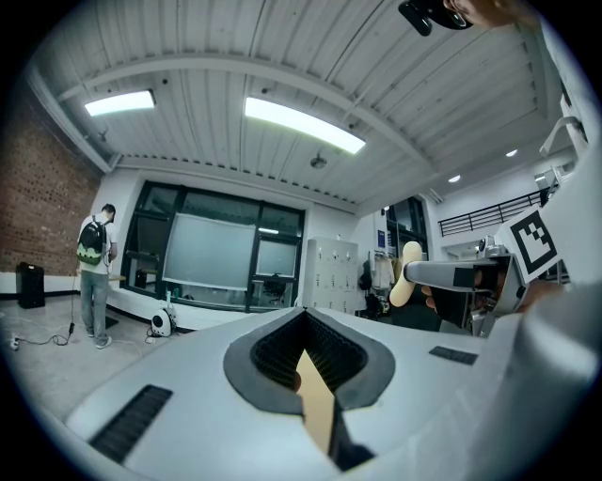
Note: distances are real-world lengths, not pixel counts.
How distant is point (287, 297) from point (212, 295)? Approximately 143 cm
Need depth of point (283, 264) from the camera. Approximately 276 cm
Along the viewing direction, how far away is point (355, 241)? Approximately 309 cm
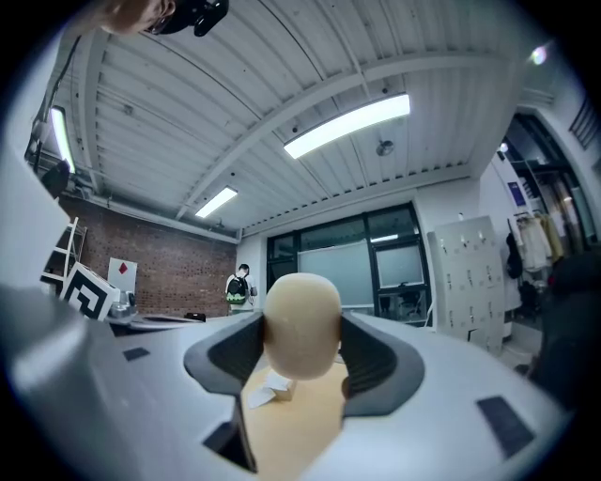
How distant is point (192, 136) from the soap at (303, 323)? Approximately 212 cm
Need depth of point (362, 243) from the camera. Approximately 260 cm
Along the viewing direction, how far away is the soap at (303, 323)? Approximately 8 cm
